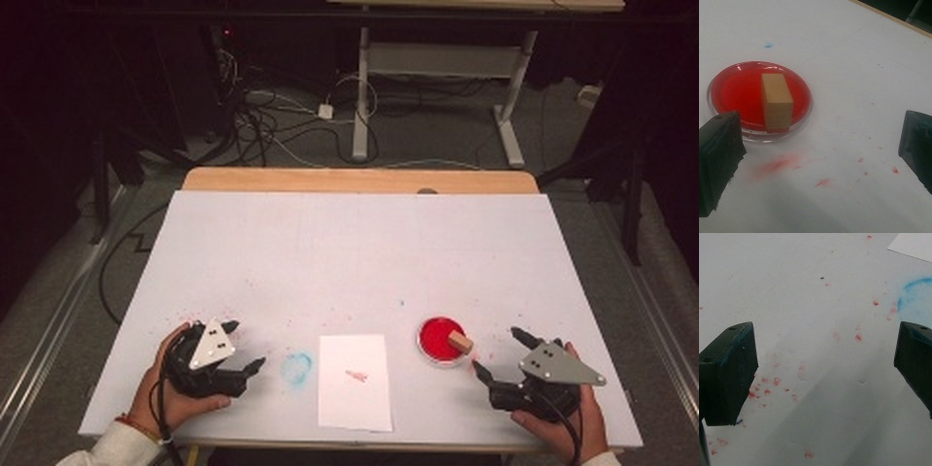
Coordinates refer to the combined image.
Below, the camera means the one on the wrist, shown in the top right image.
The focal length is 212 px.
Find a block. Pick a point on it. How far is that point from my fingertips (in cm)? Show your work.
Where the fingertips would meet: pixel (821, 128), depth ≈ 11.2 cm
Block: pixel (776, 101), depth ≈ 12.0 cm
Ahead = object depth − fingertip depth = 12.0 − 11.2 = 0.8 cm
Right of the fingertips ≈ -2.5 cm
Down from the fingertips ≈ -1.5 cm
Total distance = √(ahead² + right² + down²) = √(0.8² + (-2.5)² + (-1.5)²) = 3.0 cm
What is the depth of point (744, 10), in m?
0.288
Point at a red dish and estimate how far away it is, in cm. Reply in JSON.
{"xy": [740, 91], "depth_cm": 16.1}
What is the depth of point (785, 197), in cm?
12.7
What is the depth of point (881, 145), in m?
0.174
